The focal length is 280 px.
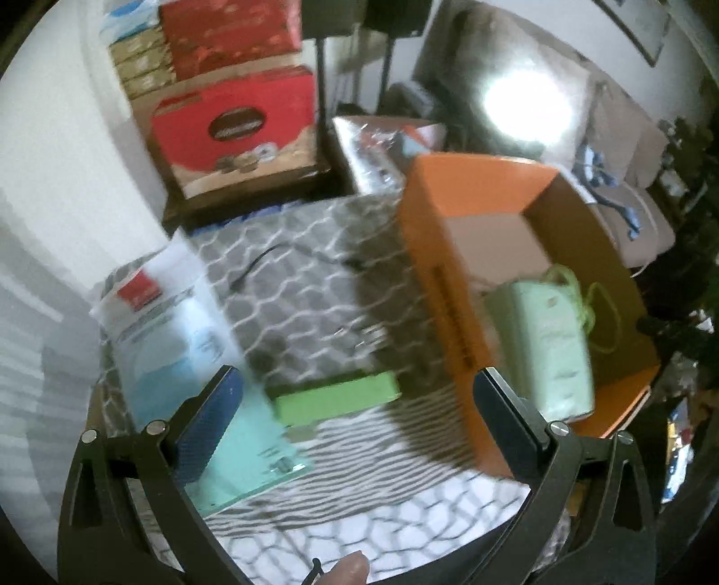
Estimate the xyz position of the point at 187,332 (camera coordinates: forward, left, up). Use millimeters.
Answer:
(216, 150, -35)

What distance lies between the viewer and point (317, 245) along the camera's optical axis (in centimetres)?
28.6

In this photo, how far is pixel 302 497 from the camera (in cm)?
17.9

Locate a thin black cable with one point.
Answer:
[252, 265]

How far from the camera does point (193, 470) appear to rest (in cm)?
6.3

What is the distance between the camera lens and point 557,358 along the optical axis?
165 mm

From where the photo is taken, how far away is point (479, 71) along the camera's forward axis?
1.724 ft

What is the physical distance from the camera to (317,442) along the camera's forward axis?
7.92 inches

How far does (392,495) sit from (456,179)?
0.31 m

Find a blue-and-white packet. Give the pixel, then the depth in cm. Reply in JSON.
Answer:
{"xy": [180, 342], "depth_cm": 21.1}

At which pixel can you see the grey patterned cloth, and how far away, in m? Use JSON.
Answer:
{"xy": [306, 297], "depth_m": 0.260}

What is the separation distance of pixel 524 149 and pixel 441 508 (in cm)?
64.3

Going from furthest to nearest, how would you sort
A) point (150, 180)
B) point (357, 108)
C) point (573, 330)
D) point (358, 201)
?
point (357, 108)
point (150, 180)
point (358, 201)
point (573, 330)

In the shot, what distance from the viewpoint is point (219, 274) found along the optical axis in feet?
0.86

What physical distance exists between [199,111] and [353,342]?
0.48 metres

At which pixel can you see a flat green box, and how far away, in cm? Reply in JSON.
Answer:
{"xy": [337, 398], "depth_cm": 20.3}

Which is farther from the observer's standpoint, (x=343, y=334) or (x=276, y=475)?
(x=343, y=334)

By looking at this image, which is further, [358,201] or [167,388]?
[358,201]

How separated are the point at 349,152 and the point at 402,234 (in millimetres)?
361

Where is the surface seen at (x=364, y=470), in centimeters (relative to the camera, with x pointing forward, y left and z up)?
(19.3, -0.9, -14.4)

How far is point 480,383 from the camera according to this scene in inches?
3.80
